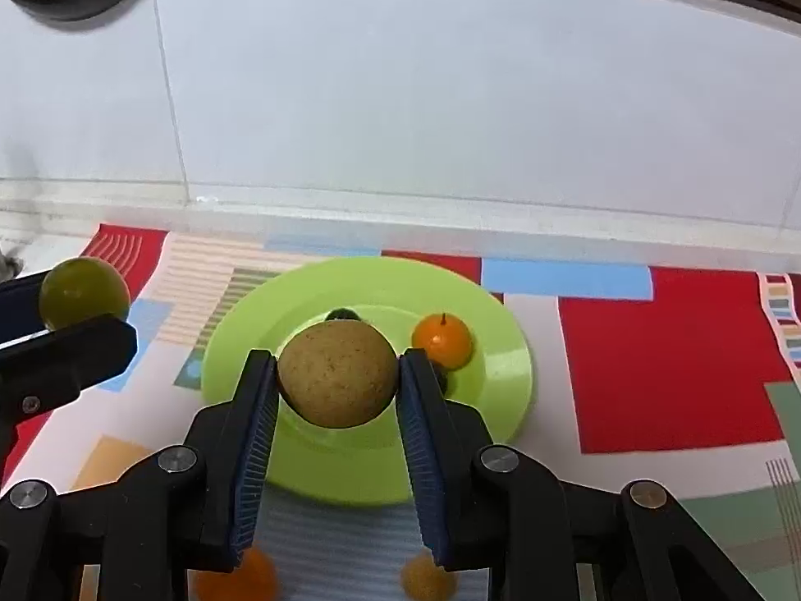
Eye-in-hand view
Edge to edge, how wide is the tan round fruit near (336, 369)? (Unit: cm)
Around 2.7 cm.

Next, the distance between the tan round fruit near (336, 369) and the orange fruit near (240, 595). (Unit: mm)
Around 164 mm.

